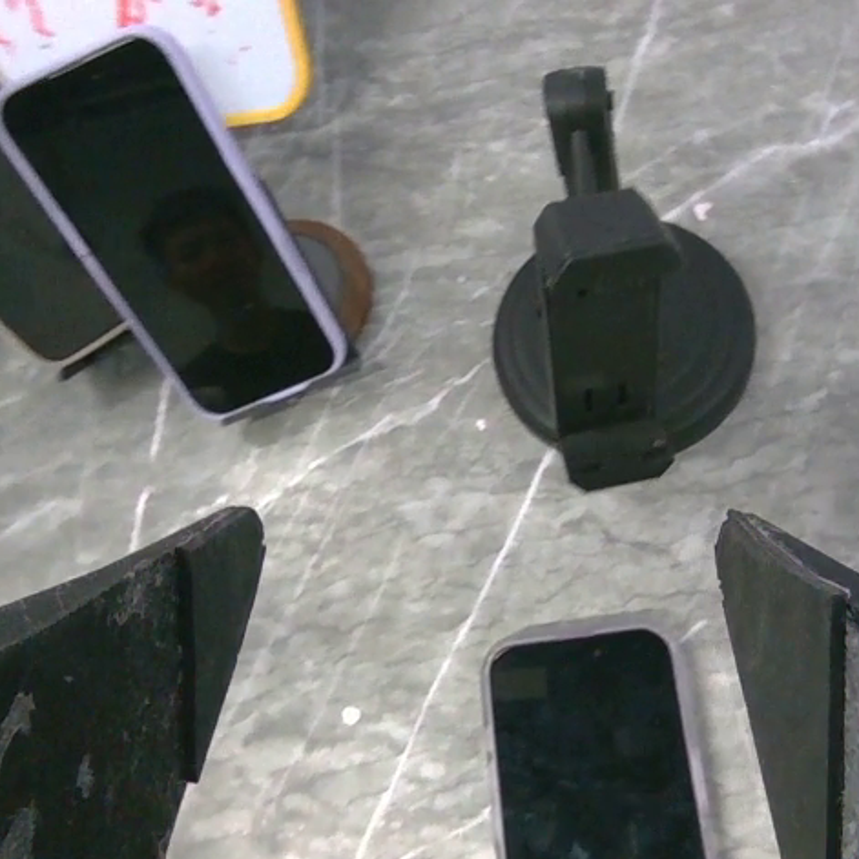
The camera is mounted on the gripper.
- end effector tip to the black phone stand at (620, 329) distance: 2.6 inches.
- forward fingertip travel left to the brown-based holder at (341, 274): 8.7 inches.
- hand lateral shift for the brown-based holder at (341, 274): Left by 3.1 inches.
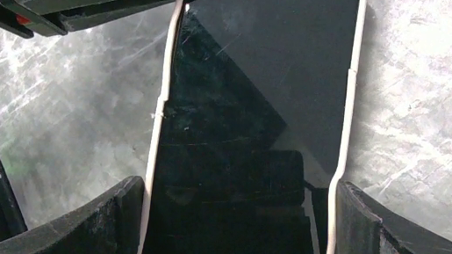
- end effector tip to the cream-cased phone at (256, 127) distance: 1.0 inches.
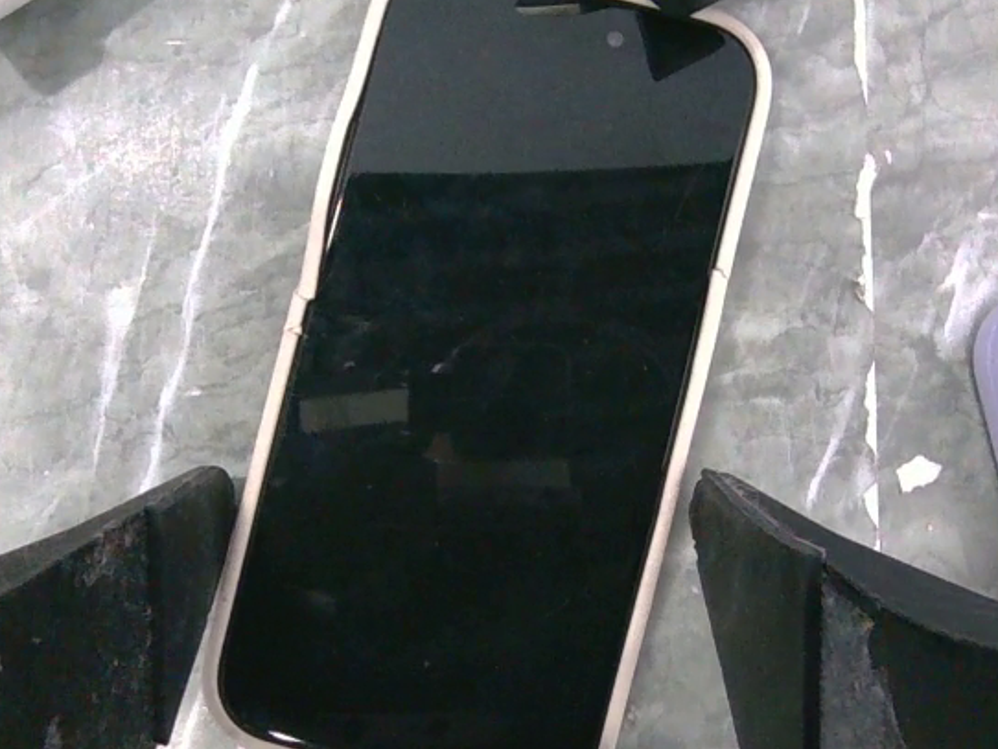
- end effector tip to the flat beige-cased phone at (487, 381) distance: 0.9 inches.
